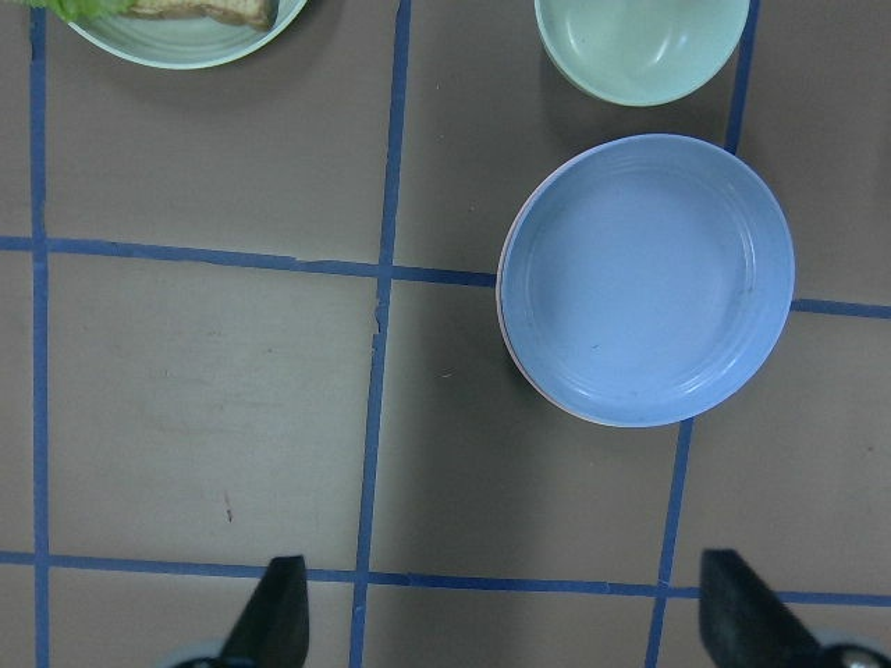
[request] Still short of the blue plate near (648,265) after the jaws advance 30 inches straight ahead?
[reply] No
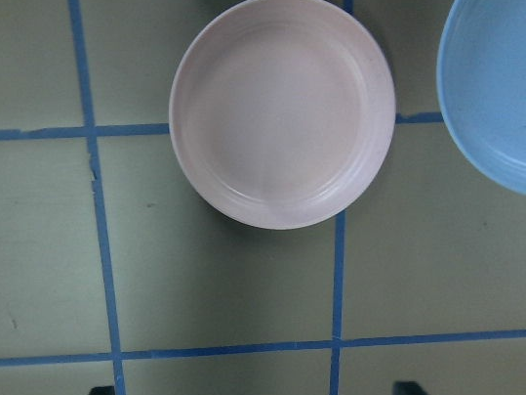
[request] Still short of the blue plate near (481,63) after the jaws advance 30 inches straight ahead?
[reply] No
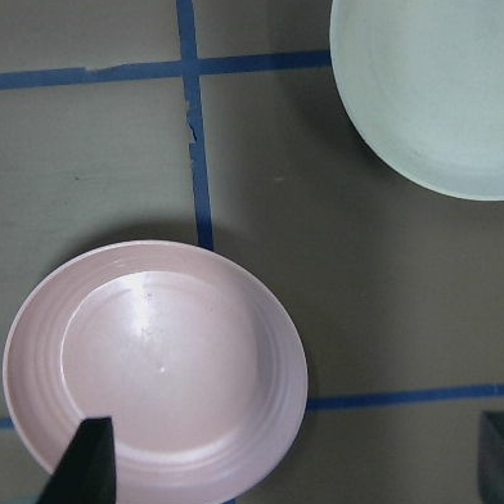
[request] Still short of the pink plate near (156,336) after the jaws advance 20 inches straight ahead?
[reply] No
